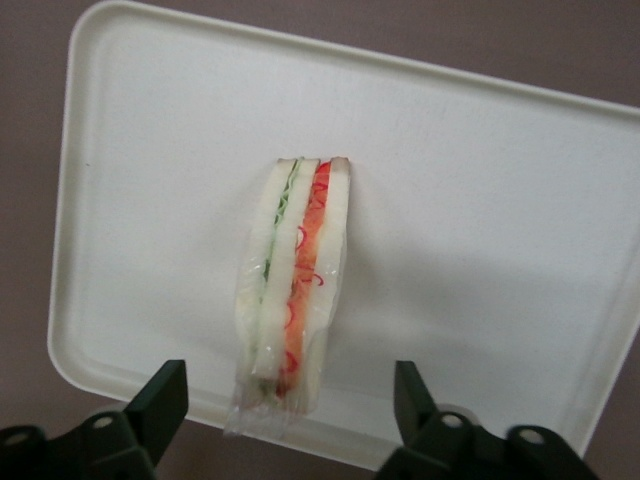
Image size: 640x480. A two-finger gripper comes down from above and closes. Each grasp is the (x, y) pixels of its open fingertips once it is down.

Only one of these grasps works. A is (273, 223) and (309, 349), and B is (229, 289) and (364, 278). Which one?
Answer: B

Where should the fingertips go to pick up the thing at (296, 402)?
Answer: [[227, 281], [359, 296]]

